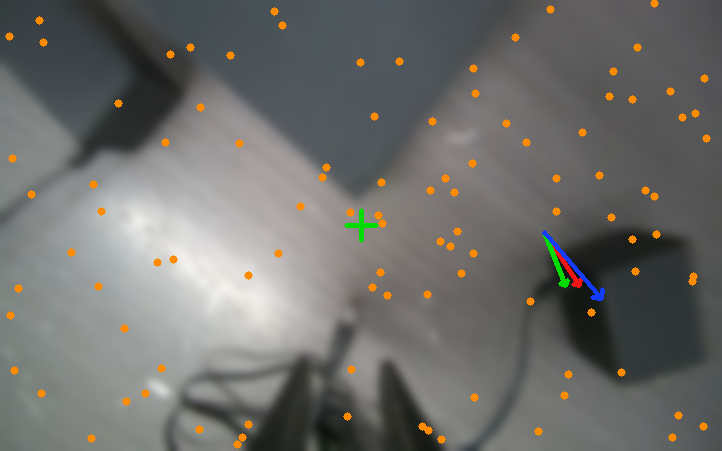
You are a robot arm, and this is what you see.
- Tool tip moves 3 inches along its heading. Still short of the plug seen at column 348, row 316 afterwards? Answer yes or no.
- no
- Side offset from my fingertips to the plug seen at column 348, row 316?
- 0.1 inches right
